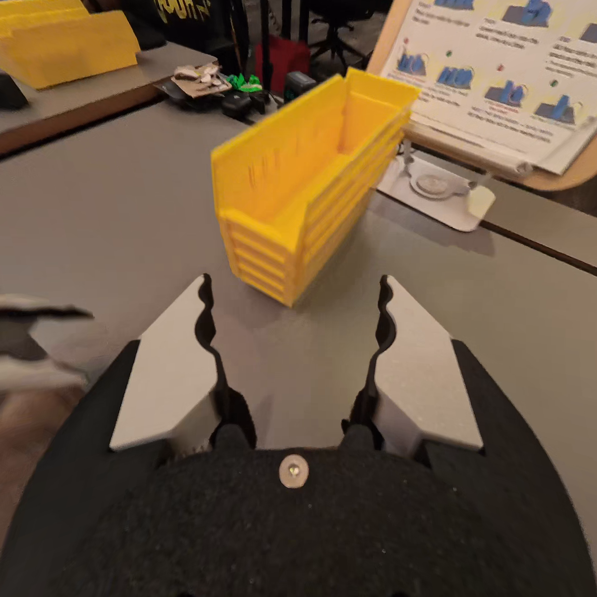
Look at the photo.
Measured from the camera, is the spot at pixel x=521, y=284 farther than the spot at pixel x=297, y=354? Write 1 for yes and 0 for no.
1
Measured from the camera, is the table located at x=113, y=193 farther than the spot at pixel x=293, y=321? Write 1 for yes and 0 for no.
1
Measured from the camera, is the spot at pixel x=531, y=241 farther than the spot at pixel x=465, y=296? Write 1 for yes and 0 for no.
1
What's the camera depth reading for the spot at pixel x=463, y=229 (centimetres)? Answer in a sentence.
The picture puts the spot at pixel x=463, y=229 at a depth of 44.9 centimetres.
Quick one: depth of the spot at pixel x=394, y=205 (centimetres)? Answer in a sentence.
Seen from the camera, the spot at pixel x=394, y=205 lies at a depth of 48.2 centimetres.
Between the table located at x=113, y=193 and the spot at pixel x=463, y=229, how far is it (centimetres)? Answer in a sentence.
The 3D distance between the spot at pixel x=463, y=229 and the table located at x=113, y=193 comes to 63.4 centimetres.
